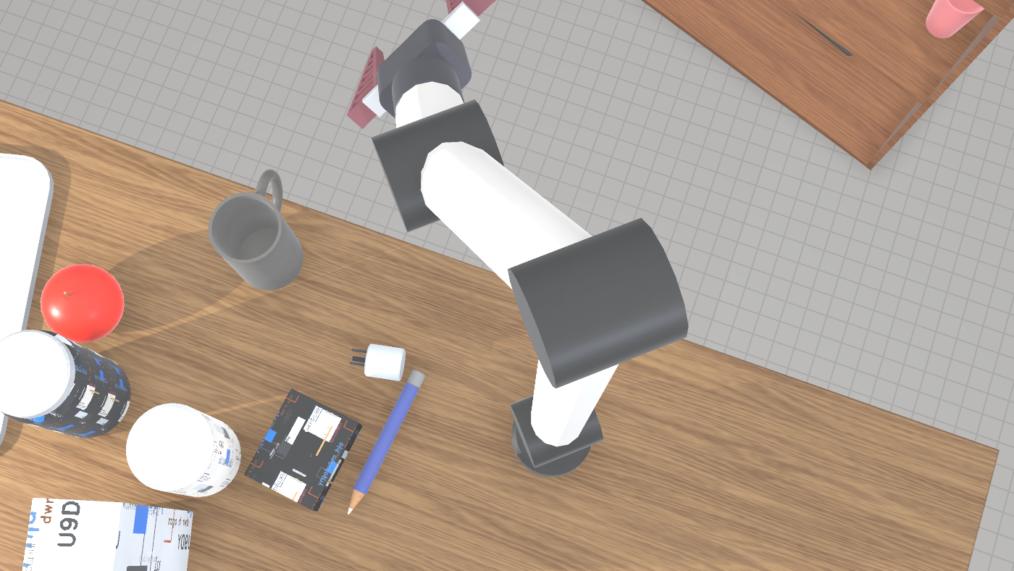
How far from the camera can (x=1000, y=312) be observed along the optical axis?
1.925 meters

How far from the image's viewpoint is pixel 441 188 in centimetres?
58.7

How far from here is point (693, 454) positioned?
1070 mm

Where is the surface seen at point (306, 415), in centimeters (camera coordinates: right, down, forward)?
(-18.4, 11.9, 105.1)

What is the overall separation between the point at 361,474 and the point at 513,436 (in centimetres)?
14.5

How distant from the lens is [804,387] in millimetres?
1084

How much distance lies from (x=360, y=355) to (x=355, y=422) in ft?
0.241

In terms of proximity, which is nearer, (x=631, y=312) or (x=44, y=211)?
(x=631, y=312)

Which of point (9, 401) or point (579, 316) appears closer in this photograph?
point (579, 316)

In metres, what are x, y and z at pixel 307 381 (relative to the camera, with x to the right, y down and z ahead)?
(-0.190, 0.091, 1.087)

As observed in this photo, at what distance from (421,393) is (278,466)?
148 millimetres

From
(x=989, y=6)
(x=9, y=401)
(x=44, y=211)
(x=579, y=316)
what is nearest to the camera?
(x=579, y=316)

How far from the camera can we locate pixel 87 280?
3.429ft

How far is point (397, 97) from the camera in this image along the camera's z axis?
0.694 m

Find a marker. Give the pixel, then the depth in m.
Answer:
(386, 438), 1.061 m

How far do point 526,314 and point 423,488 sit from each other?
0.601m

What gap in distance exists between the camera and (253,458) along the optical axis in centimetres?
104.2

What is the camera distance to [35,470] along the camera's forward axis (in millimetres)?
1069

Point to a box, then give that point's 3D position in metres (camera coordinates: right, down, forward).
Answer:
[303, 450], at (-0.185, 0.150, 1.043)
